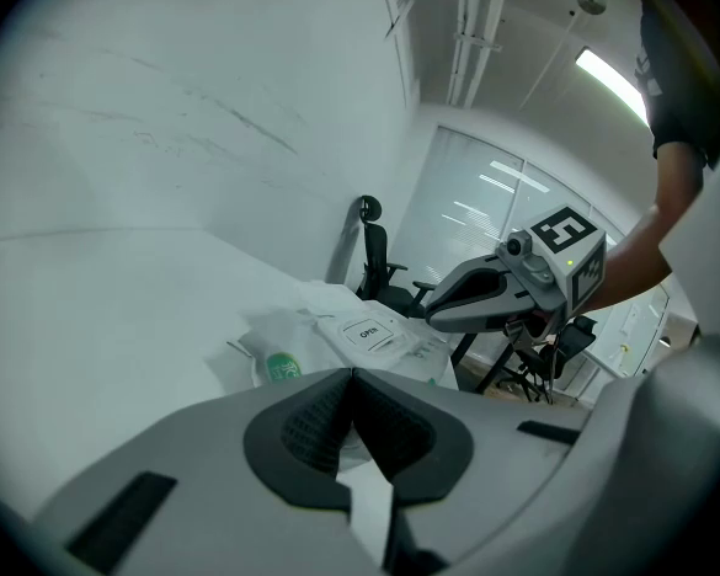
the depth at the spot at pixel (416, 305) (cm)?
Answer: 155.7
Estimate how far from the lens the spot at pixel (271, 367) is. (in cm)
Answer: 11.6
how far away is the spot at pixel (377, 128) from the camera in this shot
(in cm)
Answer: 111.1
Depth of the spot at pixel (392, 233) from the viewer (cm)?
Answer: 225.0
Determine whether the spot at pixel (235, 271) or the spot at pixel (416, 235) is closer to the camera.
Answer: spot at pixel (235, 271)
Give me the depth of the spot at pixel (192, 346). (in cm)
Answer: 12.9
